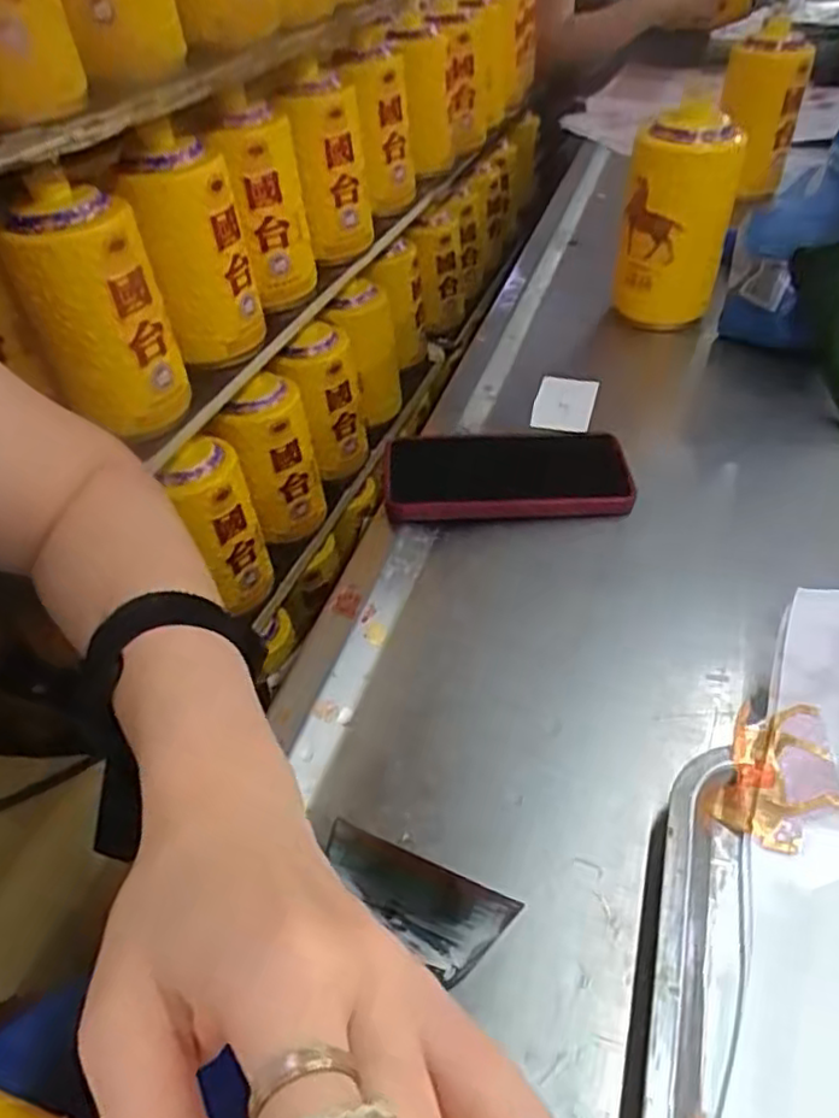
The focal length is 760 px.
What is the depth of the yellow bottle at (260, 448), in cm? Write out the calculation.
Opposite edges: (242, 390), (315, 532)
Actual size ≈ 15.4 cm
Apparent size = √((315 − 242)² + (532 − 390)²) = 160 px
Distance = focal length × actual size ÷ apparent size = 760 × 15.4 ÷ 160 = 73.2 cm
